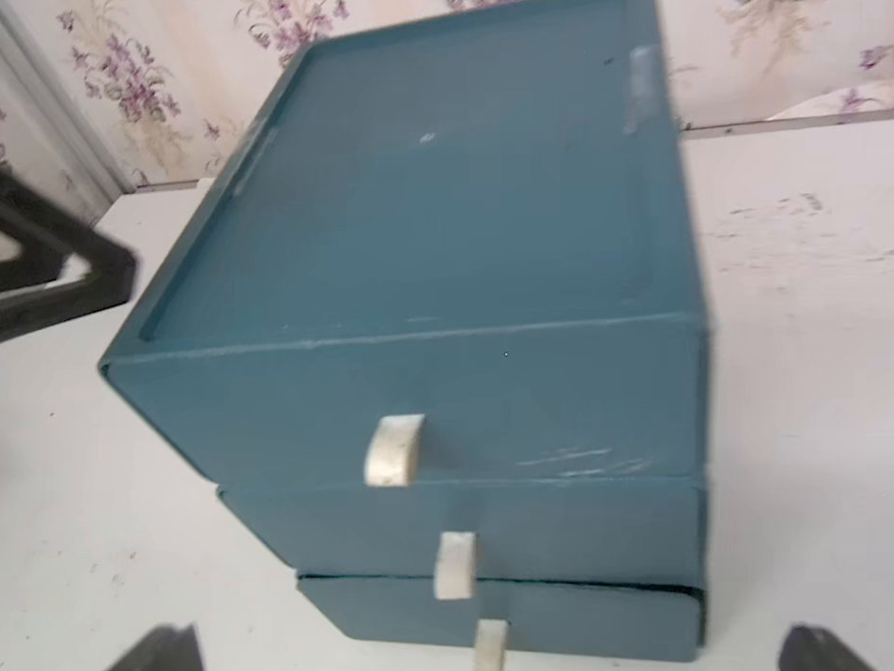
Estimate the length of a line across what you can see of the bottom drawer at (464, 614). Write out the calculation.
Real size ≈ 18.1 cm
Endpoints: (317, 607), (701, 626)
Apparent size = sqrt((701 - 317)^2 + (626 - 607)^2) = 384 px
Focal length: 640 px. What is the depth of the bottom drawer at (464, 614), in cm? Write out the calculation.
Depth = focal length * real size / apparent size = 640 * 18.1 / 384 = 30.2 cm
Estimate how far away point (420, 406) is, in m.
0.199
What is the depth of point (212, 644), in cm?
36.2
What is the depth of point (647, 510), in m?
0.218
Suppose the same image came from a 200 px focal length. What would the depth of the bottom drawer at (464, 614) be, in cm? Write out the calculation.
Depth = focal length * real size / apparent size = 200 * 18.1 / 384 = 9.4 cm
